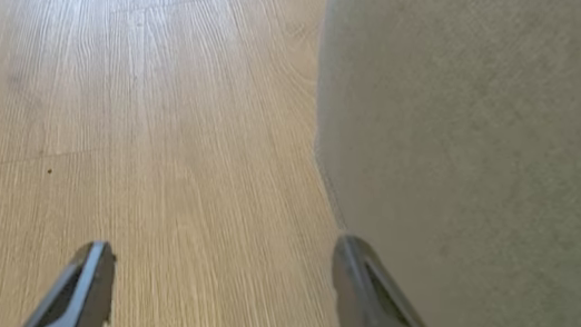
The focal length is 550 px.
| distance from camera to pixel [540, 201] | 17 centimetres |
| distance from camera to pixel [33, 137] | 63 centimetres |
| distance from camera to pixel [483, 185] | 20 centimetres |
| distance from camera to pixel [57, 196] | 56 centimetres |
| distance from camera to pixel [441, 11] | 22 centimetres |
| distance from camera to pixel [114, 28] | 79 centimetres |
